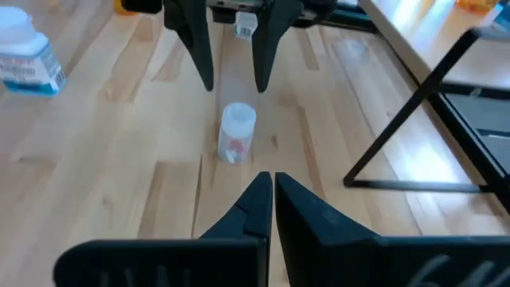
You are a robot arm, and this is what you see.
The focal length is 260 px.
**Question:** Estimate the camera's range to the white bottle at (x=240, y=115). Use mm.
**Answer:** 243 mm

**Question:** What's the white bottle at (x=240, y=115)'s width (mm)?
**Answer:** 31 mm

